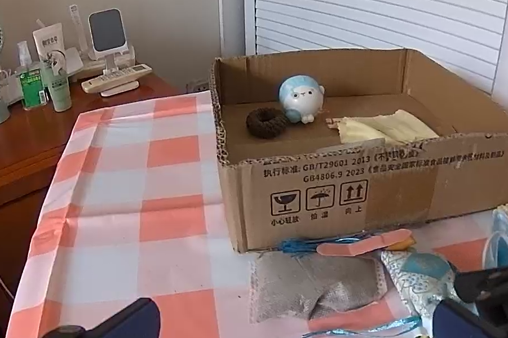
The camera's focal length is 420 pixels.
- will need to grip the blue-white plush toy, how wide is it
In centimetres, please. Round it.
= 5
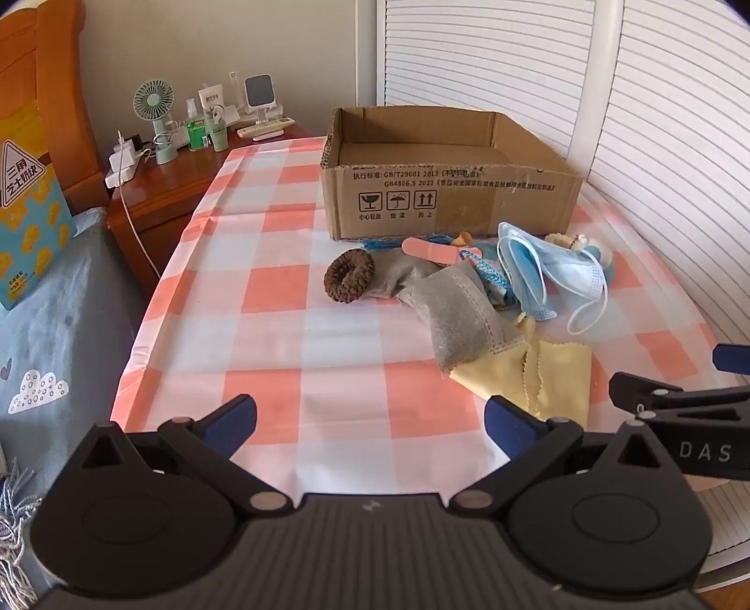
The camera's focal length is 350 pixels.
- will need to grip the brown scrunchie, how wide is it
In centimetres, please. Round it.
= 4
